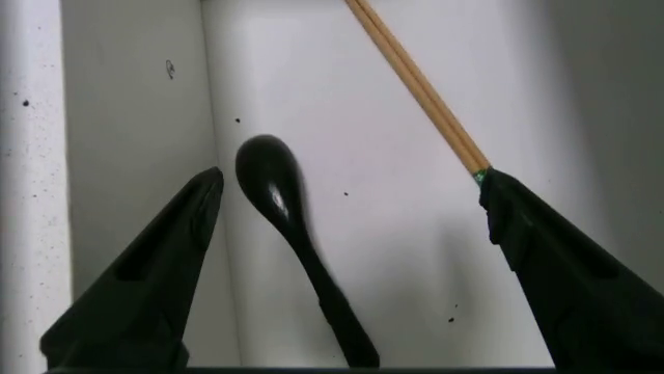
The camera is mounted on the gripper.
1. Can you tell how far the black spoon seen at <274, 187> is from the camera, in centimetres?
21.0
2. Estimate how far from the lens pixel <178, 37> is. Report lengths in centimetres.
19.2
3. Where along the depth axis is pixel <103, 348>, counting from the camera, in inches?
2.5
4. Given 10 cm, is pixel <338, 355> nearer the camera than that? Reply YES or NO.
NO
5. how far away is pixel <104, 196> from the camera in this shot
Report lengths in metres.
0.104
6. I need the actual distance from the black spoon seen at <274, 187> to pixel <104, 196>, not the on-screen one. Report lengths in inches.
4.4
